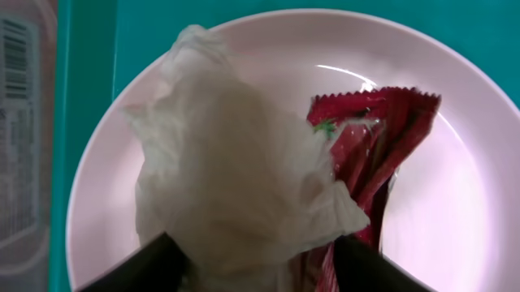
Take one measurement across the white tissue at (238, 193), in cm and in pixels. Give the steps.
Actual size ≈ 7.8 cm
Opposite edges: (141, 105), (302, 252)
Apparent size = √((302 - 141)² + (252 - 105)²) = 218 px
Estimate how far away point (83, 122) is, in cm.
12.1
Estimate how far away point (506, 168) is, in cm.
9.7
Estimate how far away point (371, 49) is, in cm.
9.8
